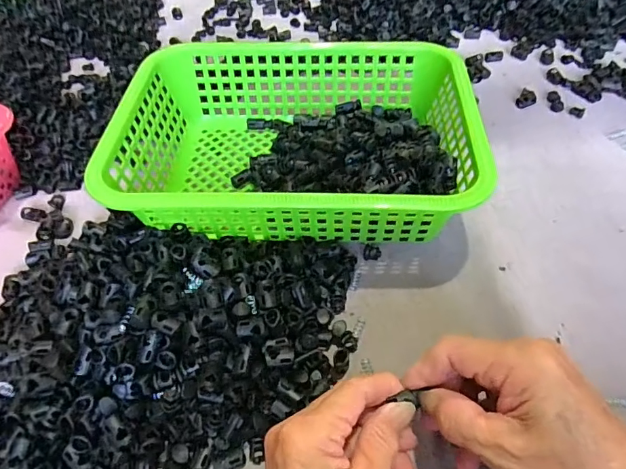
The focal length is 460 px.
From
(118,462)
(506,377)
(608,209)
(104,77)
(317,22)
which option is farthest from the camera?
(317,22)

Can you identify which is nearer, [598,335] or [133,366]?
[133,366]

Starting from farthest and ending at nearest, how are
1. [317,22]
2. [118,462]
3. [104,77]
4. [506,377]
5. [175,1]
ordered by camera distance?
[175,1]
[317,22]
[104,77]
[118,462]
[506,377]

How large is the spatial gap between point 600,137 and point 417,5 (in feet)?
0.939

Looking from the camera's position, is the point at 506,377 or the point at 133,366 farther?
the point at 133,366

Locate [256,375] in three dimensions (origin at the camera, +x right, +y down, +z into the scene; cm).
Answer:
(-3.6, 9.1, 29.8)

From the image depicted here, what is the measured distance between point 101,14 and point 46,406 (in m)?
0.560

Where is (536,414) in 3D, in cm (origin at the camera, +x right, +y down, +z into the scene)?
(10.3, 8.3, 21.3)

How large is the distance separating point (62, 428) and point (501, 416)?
0.256 metres

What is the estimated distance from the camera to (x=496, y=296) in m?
0.347

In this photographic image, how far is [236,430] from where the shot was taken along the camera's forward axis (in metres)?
0.288

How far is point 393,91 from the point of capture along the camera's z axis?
47.3cm

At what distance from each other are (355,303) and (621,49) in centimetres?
49.4

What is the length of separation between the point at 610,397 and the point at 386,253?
0.597ft

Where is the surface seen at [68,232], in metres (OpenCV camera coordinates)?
(-0.224, -0.002, 0.424)

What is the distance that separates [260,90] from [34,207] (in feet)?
0.812

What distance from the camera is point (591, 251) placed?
0.378m

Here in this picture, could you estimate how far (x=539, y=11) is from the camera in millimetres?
598

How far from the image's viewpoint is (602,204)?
0.411 m

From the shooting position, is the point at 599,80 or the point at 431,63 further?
the point at 599,80

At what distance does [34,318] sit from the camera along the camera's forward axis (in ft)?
1.066

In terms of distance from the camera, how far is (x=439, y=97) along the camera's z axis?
442mm

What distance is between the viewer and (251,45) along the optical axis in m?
0.458
